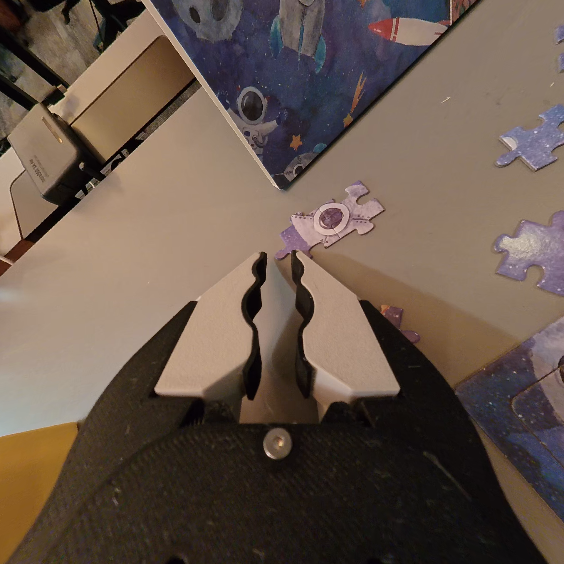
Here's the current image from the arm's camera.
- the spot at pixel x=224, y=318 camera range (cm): 8.8
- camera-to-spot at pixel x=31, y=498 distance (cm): 13.5
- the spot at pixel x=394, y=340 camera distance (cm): 8.0
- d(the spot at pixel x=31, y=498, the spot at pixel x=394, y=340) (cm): 21.6
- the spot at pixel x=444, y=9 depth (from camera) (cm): 14.6
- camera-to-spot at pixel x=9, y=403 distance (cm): 20.4
